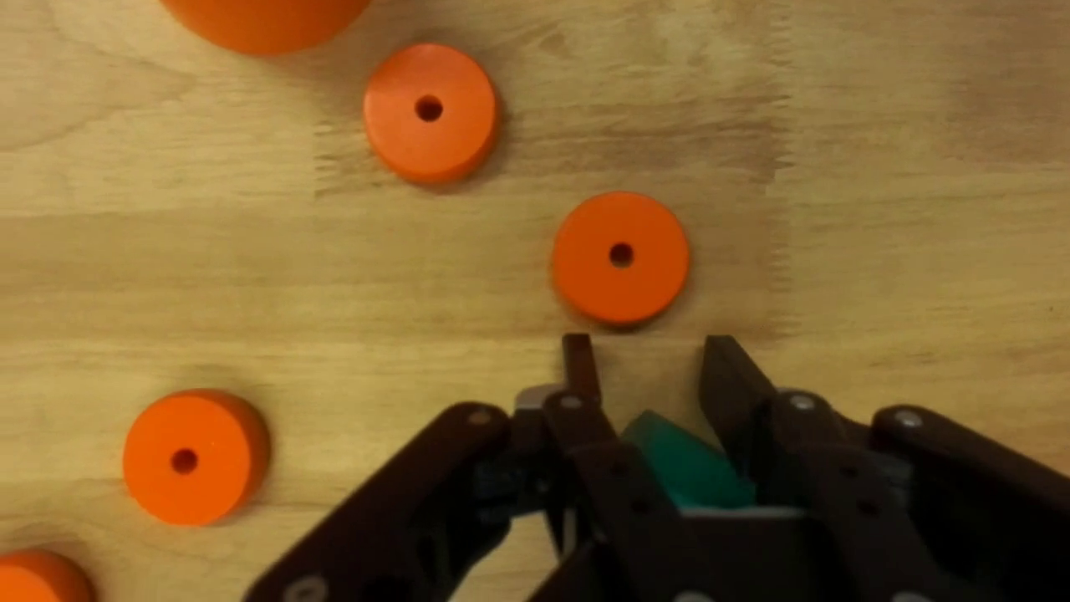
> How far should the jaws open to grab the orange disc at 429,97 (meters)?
Approx. 0.036 m
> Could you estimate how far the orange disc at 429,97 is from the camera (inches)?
Approx. 6.5 in
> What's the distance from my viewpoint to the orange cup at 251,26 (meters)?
Approx. 0.161 m
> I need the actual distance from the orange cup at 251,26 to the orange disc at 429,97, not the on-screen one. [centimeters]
Approx. 4.9 cm
